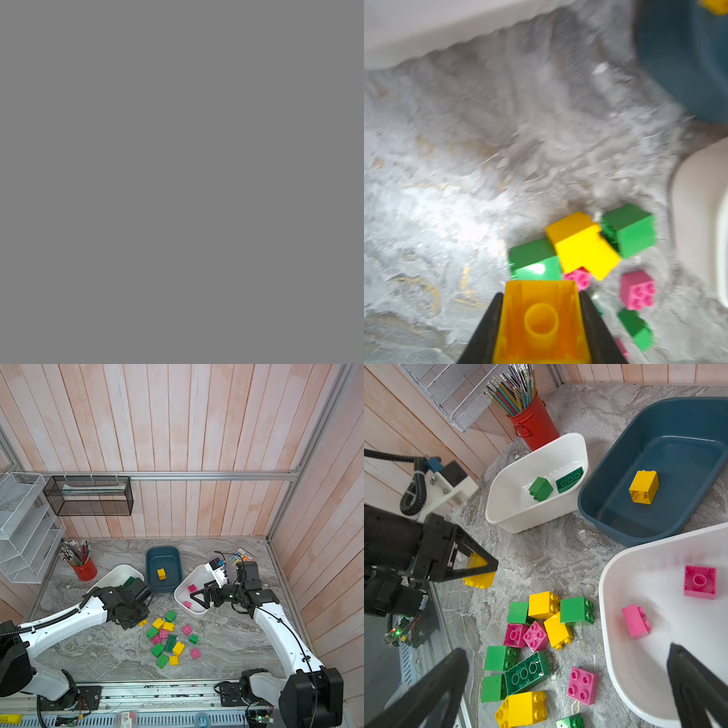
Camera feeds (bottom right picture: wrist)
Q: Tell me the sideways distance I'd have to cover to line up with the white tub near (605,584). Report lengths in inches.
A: 2 inches right.
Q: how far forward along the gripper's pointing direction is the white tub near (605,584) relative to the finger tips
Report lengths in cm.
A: 14 centimeters.
